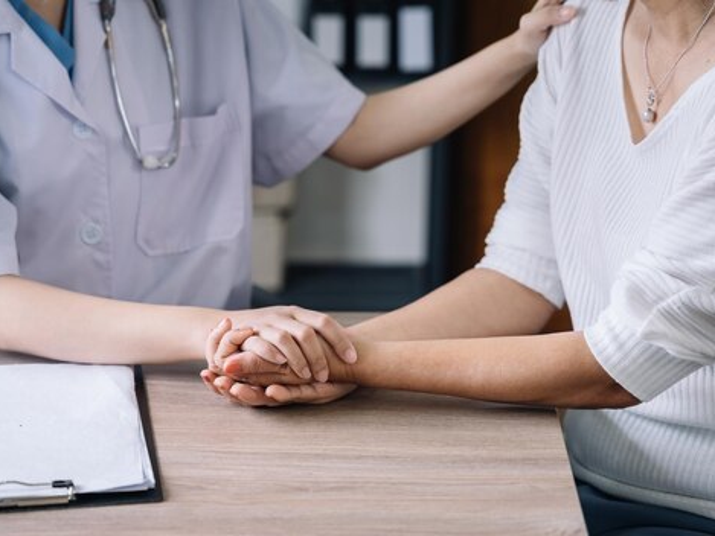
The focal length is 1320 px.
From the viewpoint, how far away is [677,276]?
4.22 feet

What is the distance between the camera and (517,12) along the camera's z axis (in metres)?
3.22

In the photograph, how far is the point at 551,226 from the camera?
5.41 feet

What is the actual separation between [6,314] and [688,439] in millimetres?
750

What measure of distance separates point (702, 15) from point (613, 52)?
154 mm

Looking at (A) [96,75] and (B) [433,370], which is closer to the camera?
(B) [433,370]

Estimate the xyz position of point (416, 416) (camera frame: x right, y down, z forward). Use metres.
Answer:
(0.06, 0.15, 1.33)

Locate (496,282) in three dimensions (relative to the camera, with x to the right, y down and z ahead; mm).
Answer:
(172, 18, 1644)

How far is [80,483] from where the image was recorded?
1.15 meters

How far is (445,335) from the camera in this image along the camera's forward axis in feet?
5.19

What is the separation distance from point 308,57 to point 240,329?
0.60 m

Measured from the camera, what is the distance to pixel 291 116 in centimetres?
186

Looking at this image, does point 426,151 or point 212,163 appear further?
point 426,151

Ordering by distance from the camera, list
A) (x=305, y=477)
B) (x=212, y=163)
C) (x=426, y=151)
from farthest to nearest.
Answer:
(x=426, y=151)
(x=212, y=163)
(x=305, y=477)

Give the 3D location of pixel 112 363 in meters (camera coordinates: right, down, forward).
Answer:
(-0.27, 0.10, 1.43)

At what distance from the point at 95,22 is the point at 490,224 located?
5.91 ft

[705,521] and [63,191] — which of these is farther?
[63,191]

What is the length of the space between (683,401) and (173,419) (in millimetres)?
536

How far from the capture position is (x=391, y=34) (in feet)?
11.1

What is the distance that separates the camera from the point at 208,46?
178 centimetres

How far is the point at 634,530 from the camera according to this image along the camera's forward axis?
1380mm

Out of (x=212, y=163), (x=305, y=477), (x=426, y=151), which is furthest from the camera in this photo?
(x=426, y=151)

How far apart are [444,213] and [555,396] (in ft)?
6.94
